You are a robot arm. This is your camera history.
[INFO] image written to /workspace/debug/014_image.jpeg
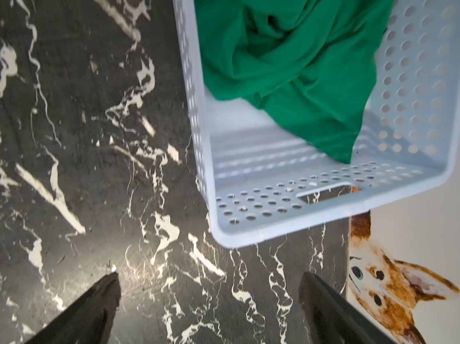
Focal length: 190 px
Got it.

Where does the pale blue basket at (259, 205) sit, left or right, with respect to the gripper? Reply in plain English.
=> The pale blue basket at (259, 205) lies to the gripper's right.
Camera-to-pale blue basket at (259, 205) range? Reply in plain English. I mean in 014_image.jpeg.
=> The distance from the camera to the pale blue basket at (259, 205) comes out to 18.4 cm.
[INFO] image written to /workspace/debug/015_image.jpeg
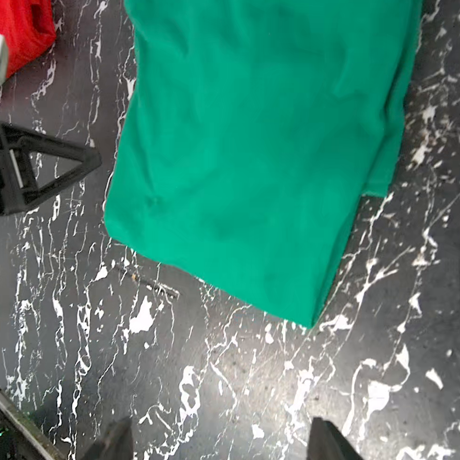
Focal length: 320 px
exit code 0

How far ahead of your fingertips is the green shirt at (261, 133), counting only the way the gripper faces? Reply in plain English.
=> The forward offset of the green shirt at (261, 133) from the gripper's fingertips along the gripper's pointing direction is 17.2 cm.
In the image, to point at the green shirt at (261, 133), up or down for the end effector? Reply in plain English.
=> Judging by the wrist camera, the tool tip reaches alignment with the green shirt at (261, 133) by moving up.
